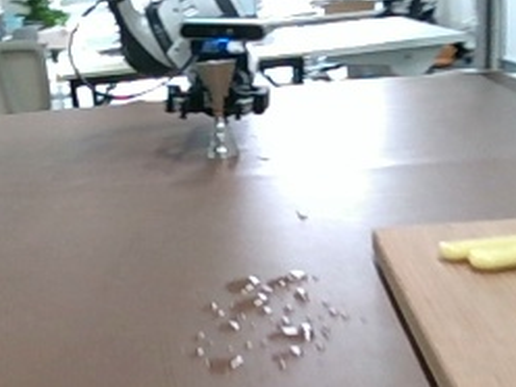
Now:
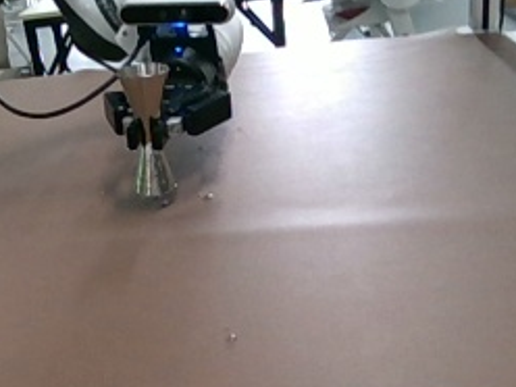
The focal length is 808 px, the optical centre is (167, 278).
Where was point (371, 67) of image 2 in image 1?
[389, 92]
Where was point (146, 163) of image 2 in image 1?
[217, 131]
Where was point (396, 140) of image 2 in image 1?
[418, 128]
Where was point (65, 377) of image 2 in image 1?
[180, 235]
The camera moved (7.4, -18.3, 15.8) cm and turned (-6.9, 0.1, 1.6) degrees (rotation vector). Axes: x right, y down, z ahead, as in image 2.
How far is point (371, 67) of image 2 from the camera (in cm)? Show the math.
Same point in image 1: (389, 92)
Lens distortion: small
Corrected for the turn = (389, 92) rotated by (6.9, -0.1, -1.6) degrees = (389, -20)
Parallax in y = -20 - 67 = -87 px
Pixels from centre = -20 - 278 = -298 px
Depth = (focal length × move down - pixels from centre × move ahead) / parallax = (808 × (-18.3) - (-298) × 15.8) / (-87) = (-14786.4 - (-4708.4)) / (-87) = -10078 / (-87) = 115.8 cm
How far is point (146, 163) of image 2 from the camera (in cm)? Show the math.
Same point in image 1: (217, 131)
Lens distortion: small
Corrected for the turn = (217, 131) rotated by (6.9, -0.1, -1.6) degrees = (211, 26)
Parallax in y = 26 - 163 = -137 px
Pixels from centre = 26 - 278 = -252 px
Depth = (focal length × move down - pixels from centre × move ahead) / parallax = (808 × (-18.3) - (-252) × 15.8) / (-137) = (-14786.4 - (-3981.6)) / (-137) = -10804.8 / (-137) = 78.9 cm
